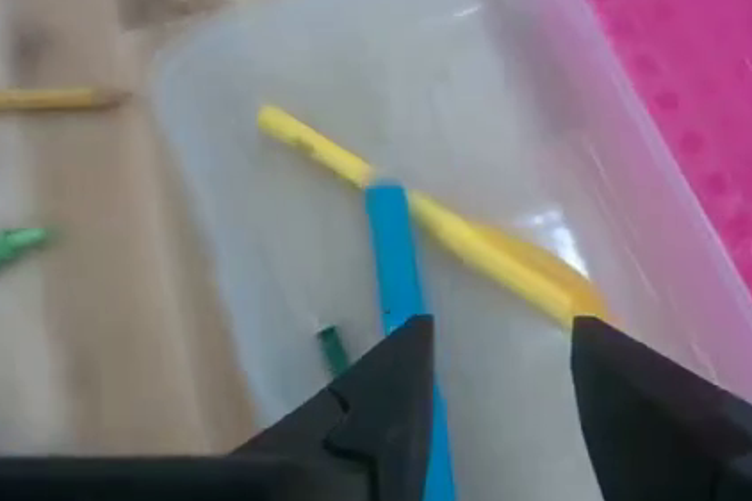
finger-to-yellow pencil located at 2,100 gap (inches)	8.1
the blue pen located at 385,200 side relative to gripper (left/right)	left
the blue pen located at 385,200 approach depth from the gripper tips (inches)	3.2
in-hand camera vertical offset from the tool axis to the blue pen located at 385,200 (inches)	0.1 up
